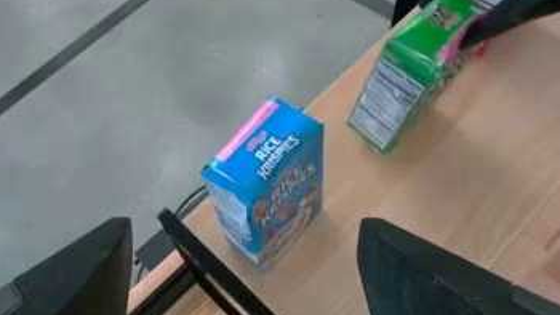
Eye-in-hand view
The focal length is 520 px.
Q1. Work out how far the spot at (402, 83) is from the camera's viewpoint. Give it in centimeters. A rough figure will do. Leave out the unit.
A1. 36

Q2. Is the spot at (487, 205) nearer the camera than the spot at (37, 27), or is it the reverse?
A2. spot at (487, 205)

Q3. For this photo, is the spot at (77, 160) or the spot at (452, 59) closer to the camera?
A3. spot at (452, 59)

Q4. How much distance lies between the spot at (487, 205) and the spot at (23, 135), point to point? Give it in centimeters. A rough figure will do. Leave out the unit.
A4. 170

Q5. How far does the spot at (23, 135) lie from the point of view of this shot? Give it in centimeters. A rough figure will do. Leave out the unit.
A5. 174

Q6. The spot at (362, 43) — depth? Give it in centimeters. A rough figure will do. Leave out the unit.
A6. 186

Q7. What distance is there between the spot at (402, 83) and the spot at (37, 27)? Give it in centimeters. A rough figure will do. Leave out the unit.
A7. 203

Q8. Can you estimate how far the spot at (452, 59) is from the spot at (77, 160)? Give it in centimeters. A rough figure will do. Leave out the unit.
A8. 155

